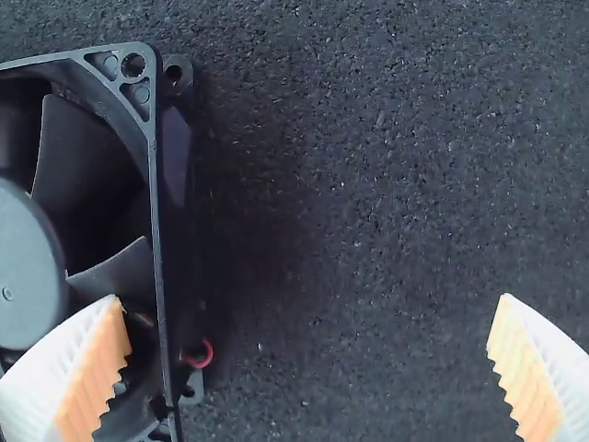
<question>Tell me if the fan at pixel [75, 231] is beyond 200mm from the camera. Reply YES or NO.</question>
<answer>NO</answer>
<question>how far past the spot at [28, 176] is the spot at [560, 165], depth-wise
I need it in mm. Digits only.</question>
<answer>22</answer>
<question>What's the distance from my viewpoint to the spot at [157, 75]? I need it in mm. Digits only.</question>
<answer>87</answer>
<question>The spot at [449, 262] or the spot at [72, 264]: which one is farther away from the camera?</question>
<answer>spot at [449, 262]</answer>
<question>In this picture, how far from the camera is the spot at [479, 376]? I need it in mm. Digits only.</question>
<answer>132</answer>
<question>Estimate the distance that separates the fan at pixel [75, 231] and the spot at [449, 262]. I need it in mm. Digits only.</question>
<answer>90</answer>
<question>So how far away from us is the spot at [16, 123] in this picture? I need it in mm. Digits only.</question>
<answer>95</answer>
